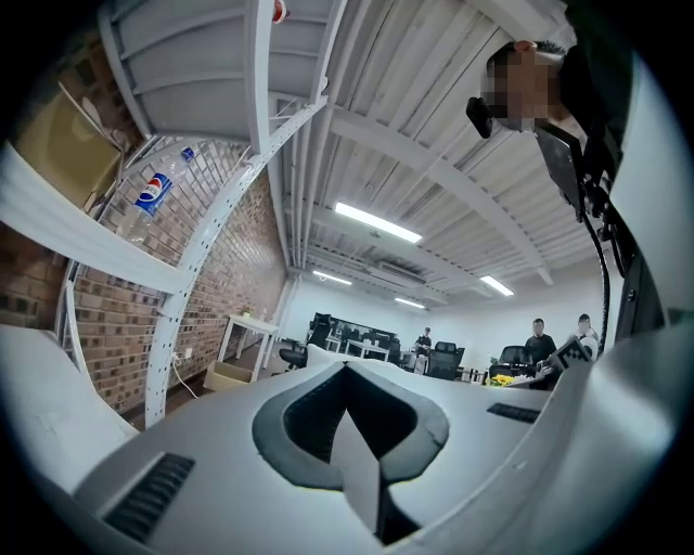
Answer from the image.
### Distance of point (262,250) from the lens (cm)? Answer in JSON.
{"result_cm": 244}

### Roughly how much farther back than point (277,223) is point (383,343) (cm)? Answer in JSON.
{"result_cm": 134}

### Tell me how far into the scene point (448,176) sits, measured from the camera. Give it in cm. Answer in JSON.
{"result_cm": 150}

### Is point (225,323) nearer the camera than point (332,236), or is it the reverse? Answer in JSON.
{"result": "point (225,323)"}

### Quick one: depth of point (321,296) (cm)? Answer in JSON.
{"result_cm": 417}

